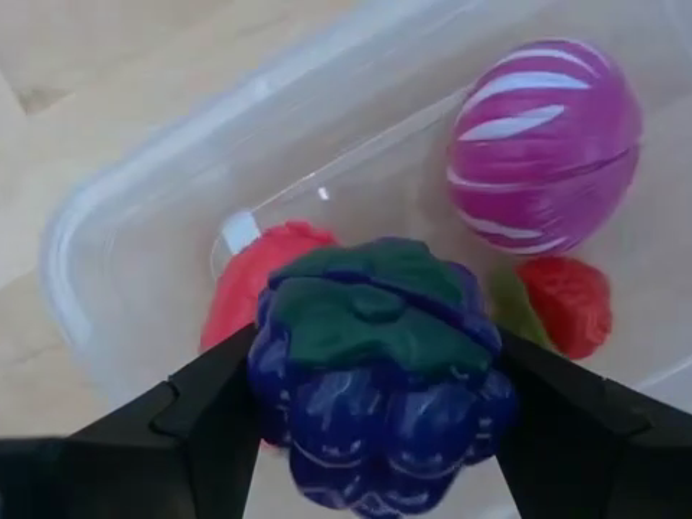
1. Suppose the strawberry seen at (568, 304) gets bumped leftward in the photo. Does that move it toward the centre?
yes
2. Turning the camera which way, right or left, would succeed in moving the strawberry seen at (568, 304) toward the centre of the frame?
right
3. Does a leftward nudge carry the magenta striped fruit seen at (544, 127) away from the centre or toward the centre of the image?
toward the centre
